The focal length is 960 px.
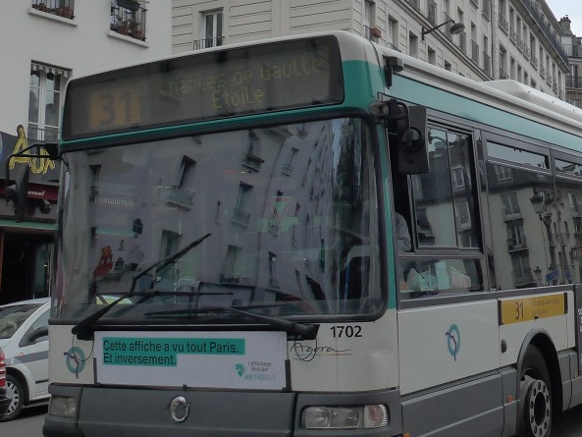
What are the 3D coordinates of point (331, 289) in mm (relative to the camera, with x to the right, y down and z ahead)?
(224, 388, 5330)

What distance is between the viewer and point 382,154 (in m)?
5.46

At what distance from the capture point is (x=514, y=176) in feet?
24.1

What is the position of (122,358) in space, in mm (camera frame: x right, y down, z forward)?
(-1012, 840, 5912)

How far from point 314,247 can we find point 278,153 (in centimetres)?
62

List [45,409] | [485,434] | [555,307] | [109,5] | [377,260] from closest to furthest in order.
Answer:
[377,260], [485,434], [555,307], [45,409], [109,5]

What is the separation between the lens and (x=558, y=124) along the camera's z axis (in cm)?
868

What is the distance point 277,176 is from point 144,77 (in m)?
1.32

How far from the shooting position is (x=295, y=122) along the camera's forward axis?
560cm

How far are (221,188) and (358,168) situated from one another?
85cm

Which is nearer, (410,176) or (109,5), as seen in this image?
(410,176)

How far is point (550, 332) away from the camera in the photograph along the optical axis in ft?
24.9

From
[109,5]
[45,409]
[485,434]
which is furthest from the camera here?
[109,5]

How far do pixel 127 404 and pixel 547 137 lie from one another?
4.34m

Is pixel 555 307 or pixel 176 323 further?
pixel 555 307

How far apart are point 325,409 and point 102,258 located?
179 cm

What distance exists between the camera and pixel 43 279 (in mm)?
19995

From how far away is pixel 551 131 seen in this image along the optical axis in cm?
838

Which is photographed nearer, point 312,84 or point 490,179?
point 312,84

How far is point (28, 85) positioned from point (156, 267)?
1432 cm

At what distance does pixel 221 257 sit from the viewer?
559 centimetres

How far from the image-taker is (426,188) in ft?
19.6

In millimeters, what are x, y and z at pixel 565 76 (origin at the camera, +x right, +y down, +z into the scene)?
(21533, -11141, 73934)
